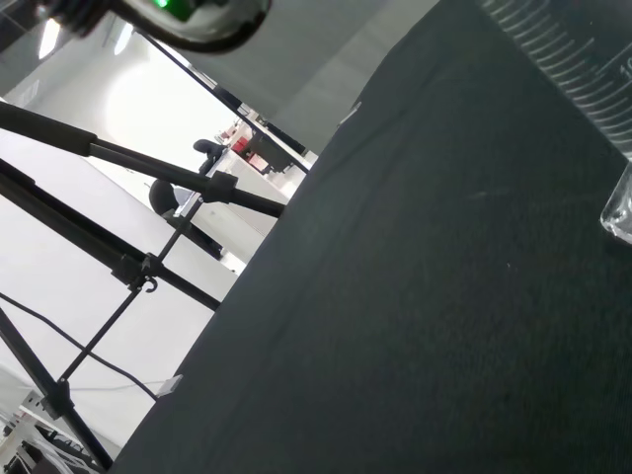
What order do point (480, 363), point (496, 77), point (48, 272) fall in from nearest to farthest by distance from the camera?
point (480, 363)
point (496, 77)
point (48, 272)

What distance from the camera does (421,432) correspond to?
19.7cm

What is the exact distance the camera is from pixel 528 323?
7.44 inches

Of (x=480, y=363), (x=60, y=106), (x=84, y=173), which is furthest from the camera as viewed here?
(x=60, y=106)

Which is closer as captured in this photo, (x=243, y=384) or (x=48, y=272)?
(x=243, y=384)

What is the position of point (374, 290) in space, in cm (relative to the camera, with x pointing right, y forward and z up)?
(2.9, 30.9, -2.7)

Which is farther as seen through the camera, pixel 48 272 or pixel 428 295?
pixel 48 272

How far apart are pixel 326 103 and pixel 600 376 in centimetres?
208.8

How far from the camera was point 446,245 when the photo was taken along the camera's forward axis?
276 mm

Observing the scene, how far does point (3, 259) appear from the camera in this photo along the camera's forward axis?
2000 mm

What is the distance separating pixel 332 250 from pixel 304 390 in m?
0.14

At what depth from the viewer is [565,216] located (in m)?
0.21

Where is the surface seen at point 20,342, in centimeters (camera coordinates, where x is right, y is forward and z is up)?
(-35.2, 71.9, -12.3)

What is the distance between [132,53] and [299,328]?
669.3 cm

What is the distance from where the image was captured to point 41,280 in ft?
6.68

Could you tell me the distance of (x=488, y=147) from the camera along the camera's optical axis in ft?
1.03

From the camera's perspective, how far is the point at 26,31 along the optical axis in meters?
6.17

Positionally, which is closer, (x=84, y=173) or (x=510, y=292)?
(x=510, y=292)

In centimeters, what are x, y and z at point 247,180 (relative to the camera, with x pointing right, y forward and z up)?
(-32.4, 273.8, 26.3)

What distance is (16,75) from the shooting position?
6.05 meters

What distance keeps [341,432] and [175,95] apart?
6.64m

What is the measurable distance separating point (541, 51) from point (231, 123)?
6723 mm

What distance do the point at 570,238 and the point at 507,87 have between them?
6.99 inches
